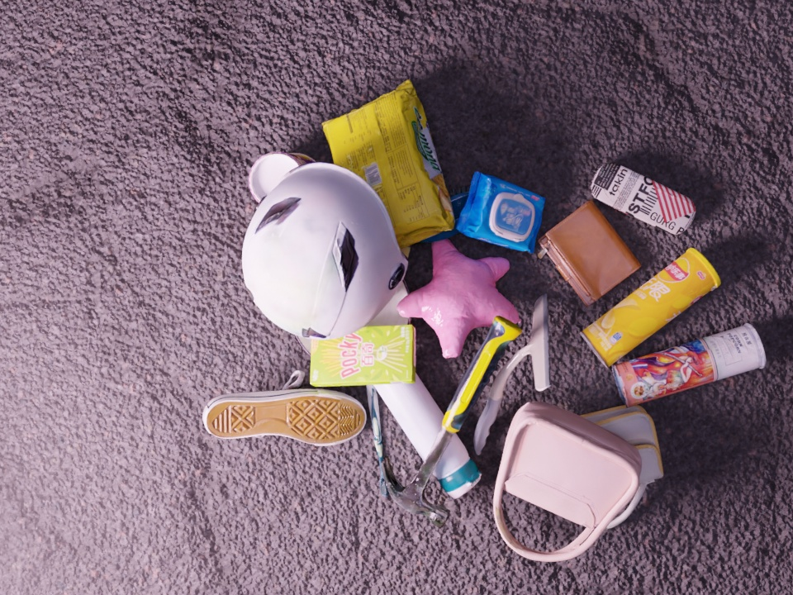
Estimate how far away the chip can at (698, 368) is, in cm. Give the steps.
Opposite edges: (617, 388), (762, 343)
Real size across the line of sight: about 22.8 cm
Apparent size = sqrt((762 - 617)^2 + (388 - 343)^2) = 152 px
Focal length: about 760 px
Depth = focal length * real size / apparent size = 760 * 22.8 / 152 = 114.0 cm
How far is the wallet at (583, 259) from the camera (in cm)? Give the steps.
Opposite edges: (560, 221), (611, 289)
Real size across the line of sight: about 13.1 cm
Apparent size = sqrt((611 - 560)^2 + (289 - 221)^2) = 85 px
Depth = focal length * real size / apparent size = 760 * 13.1 / 85 = 117.1 cm
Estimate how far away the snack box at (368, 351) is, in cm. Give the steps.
Opposite edges: (310, 359), (415, 354)
Real size across the line of sight: about 15.6 cm
Apparent size = sqrt((415 - 310)^2 + (359 - 354)^2) = 105 px
Depth = focal length * real size / apparent size = 760 * 15.6 / 105 = 112.9 cm
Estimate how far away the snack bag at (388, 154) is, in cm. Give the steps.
Opposite edges: (364, 104), (424, 239)
Real size across the line of sight: about 21.8 cm
Apparent size = sqrt((424 - 364)^2 + (239 - 104)^2) = 148 px
Depth = focal length * real size / apparent size = 760 * 21.8 / 148 = 111.9 cm
